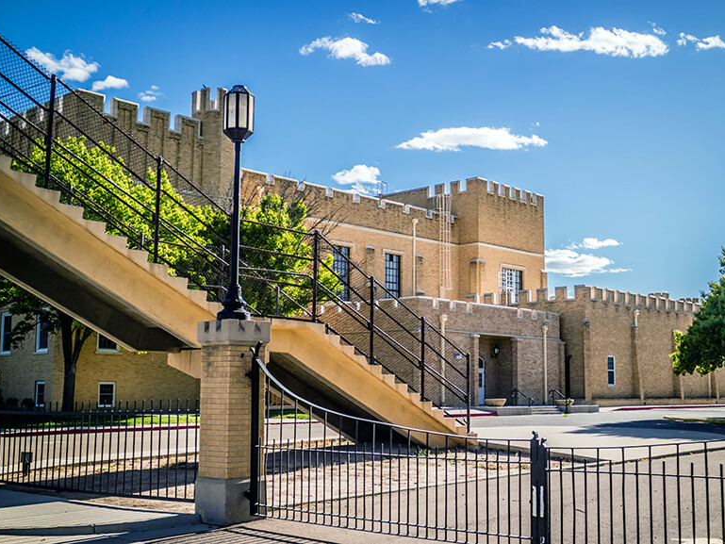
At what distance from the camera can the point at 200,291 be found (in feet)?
37.9

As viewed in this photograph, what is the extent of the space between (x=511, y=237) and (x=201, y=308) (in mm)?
39300

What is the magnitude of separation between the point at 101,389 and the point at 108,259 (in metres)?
19.0

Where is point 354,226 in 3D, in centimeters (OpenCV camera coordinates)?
(-48, -256, 4075)

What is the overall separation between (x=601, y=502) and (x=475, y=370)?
2447 centimetres

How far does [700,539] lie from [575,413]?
26248mm

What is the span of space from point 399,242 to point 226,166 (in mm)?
13042

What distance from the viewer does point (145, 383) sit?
29.2 metres

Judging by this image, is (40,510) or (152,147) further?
(152,147)

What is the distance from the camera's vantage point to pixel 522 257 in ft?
163

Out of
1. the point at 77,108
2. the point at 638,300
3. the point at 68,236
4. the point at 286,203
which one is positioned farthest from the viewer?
the point at 638,300

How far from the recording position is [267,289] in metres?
25.9

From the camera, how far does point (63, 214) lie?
10.3m

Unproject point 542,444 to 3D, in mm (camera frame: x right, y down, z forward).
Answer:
(1752, 1679, 7001)

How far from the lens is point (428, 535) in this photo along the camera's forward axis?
847 centimetres

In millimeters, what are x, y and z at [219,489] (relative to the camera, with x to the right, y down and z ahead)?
(-1767, 2687, 8901)

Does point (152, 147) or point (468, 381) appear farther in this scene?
point (152, 147)

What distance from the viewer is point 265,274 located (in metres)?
25.5

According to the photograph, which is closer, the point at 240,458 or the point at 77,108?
the point at 240,458

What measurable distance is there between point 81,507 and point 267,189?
27.6 metres

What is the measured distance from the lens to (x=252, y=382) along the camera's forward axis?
934cm

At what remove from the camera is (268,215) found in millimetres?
26818

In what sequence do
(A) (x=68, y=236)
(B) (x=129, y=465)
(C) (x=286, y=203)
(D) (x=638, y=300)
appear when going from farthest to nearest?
(D) (x=638, y=300) → (C) (x=286, y=203) → (B) (x=129, y=465) → (A) (x=68, y=236)
